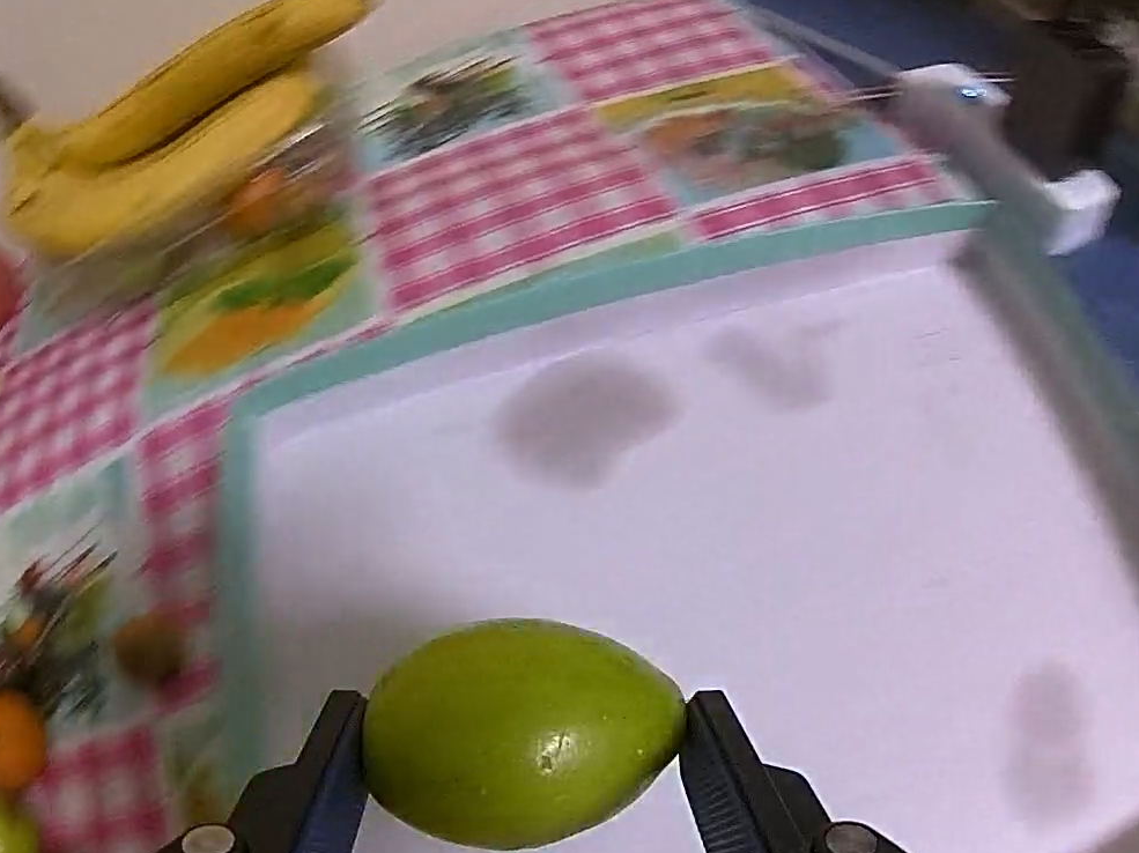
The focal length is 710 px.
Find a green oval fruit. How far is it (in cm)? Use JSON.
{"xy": [525, 732], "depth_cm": 9.7}
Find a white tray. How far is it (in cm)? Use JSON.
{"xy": [756, 541], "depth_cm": 20.1}
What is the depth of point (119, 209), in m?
0.267
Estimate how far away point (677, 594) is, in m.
0.199
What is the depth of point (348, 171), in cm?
31.8
